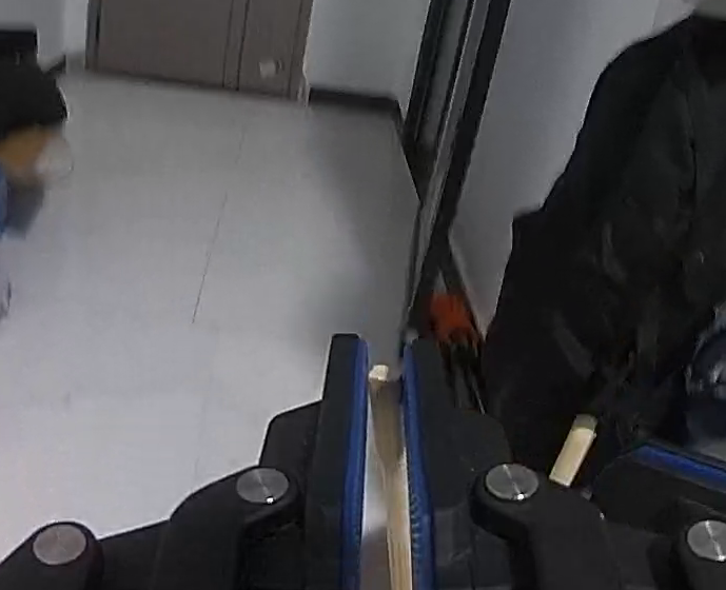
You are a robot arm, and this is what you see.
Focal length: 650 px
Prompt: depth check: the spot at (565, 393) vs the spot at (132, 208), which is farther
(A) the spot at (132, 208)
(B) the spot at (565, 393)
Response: A

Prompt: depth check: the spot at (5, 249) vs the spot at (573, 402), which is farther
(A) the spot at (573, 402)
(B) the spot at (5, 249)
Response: B

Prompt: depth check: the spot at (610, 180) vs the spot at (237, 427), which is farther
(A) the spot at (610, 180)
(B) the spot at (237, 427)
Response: B

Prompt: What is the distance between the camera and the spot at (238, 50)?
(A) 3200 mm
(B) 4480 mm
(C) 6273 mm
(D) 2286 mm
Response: D

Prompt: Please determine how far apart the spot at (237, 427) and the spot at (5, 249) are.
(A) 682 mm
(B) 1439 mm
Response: A

